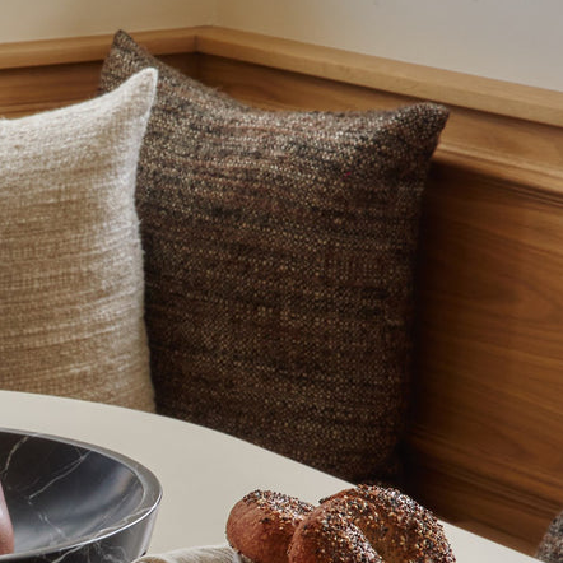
Q1. Estimate how far from the lens the brown tweed pillow near x=280, y=266 is.
A) 1.5 m B) 2.8 m
A1. B) 2.8 m

Q2. Of point x=303, y=550 and point x=529, y=336, which lies nearer to the camera?
A) point x=303, y=550 B) point x=529, y=336
A2. A) point x=303, y=550

Q3. What is the depth value of the beige woven pillow near x=29, y=243?
A) 4.5 m B) 2.8 m
A3. B) 2.8 m

Q4. depth of point x=515, y=455
A) 4.3 m B) 2.8 m
A4. B) 2.8 m

Q5. What's the depth to point x=348, y=172?
A) 4.5 m B) 2.8 m
A5. B) 2.8 m

